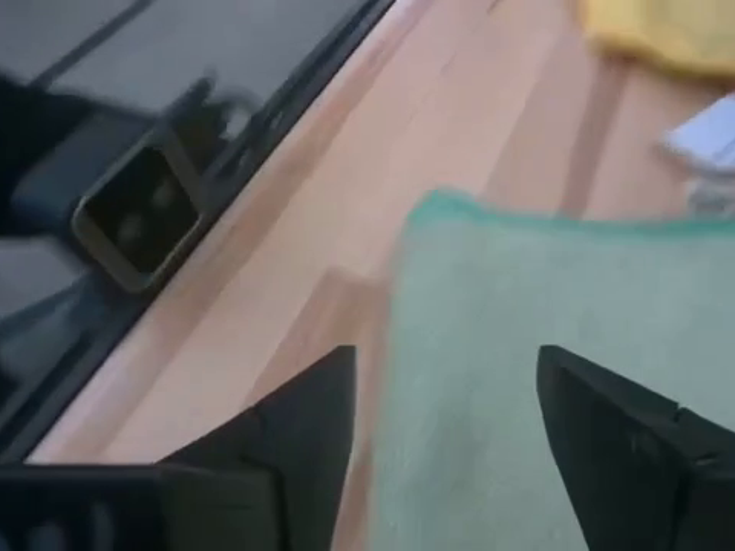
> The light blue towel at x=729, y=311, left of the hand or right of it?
right
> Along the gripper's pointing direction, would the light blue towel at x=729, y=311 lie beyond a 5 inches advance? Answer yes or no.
no
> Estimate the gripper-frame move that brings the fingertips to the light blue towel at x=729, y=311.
right by 4.5 inches, down by 0.9 inches, forward by 3.0 inches
